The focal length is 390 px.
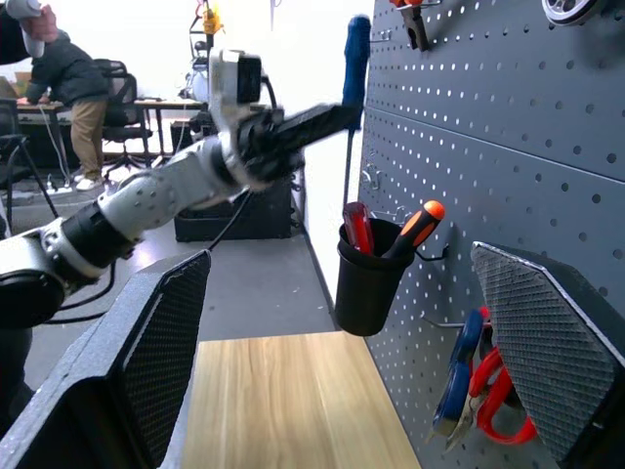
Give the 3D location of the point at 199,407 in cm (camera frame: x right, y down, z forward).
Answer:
(-14.7, 24.3, 52.8)

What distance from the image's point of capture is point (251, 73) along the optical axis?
33.2 cm

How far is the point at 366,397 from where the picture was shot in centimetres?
55.3

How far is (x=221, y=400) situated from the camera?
1.775ft

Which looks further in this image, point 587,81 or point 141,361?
point 587,81

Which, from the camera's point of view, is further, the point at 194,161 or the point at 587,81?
the point at 194,161

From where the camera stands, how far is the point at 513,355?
0.087 meters

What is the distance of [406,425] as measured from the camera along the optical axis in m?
0.503

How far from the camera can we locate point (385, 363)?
0.592m

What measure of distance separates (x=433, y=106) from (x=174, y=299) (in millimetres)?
410

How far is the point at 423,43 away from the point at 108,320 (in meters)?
0.439

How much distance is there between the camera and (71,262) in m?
0.345

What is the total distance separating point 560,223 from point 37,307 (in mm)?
418

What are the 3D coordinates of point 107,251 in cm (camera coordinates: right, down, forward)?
(-18.3, 1.8, 35.5)

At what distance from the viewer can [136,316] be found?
68 mm

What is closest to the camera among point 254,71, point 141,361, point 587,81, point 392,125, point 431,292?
point 141,361

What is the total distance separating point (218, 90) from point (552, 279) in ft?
1.011

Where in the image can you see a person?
(64, 88)
